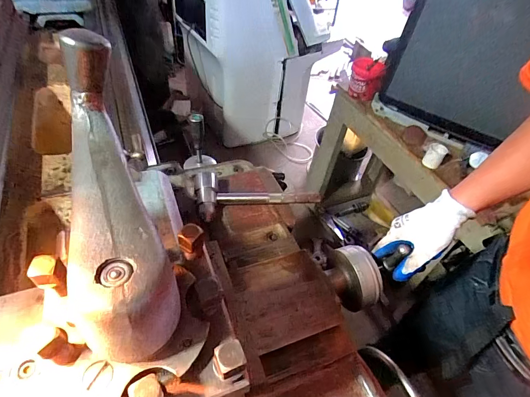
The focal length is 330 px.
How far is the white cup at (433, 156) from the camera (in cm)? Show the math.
Edges: (442, 144), (425, 167)
True span ≈ 9.3 cm
Apparent span = √((442 - 425)² + (167 - 144)²) = 29 px
Depth = focal length · true span / apparent span = 330 · 9.3 / 29 = 105.8 cm
